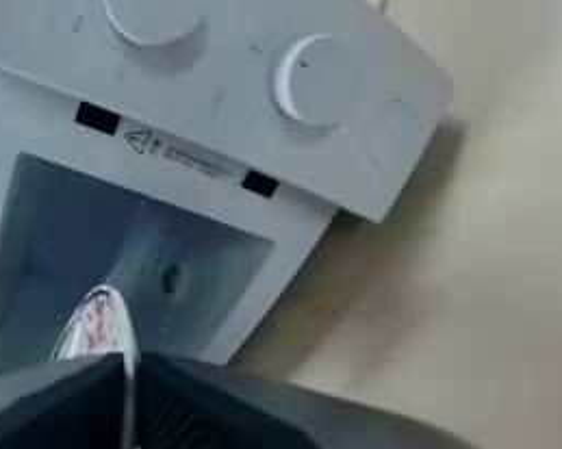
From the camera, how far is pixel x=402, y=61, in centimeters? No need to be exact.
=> 15 cm
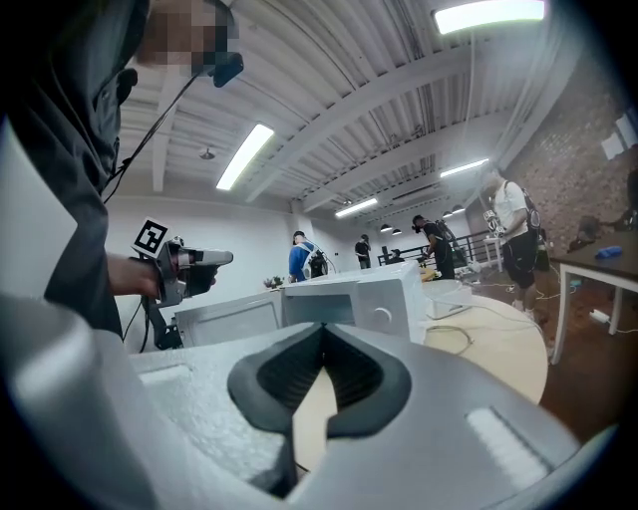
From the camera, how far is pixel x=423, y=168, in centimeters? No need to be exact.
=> 320 cm
